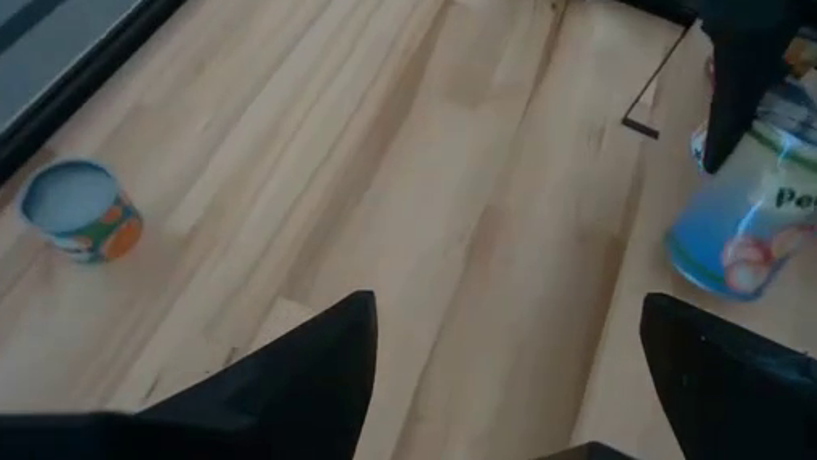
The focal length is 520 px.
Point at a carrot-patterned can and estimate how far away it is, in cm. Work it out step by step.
Pixel: (74, 203)
Opposite edges: (53, 244), (112, 177)
Span in the image = sqrt((112 - 53)**2 + (244 - 177)**2) = 89 px
True span ~ 6.4 cm
Distance from the camera = focal length * true span / span in the image = 520 * 6.4 / 89 = 37.4 cm
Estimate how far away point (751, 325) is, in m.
0.340
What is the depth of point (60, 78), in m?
0.479
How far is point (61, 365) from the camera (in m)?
0.386
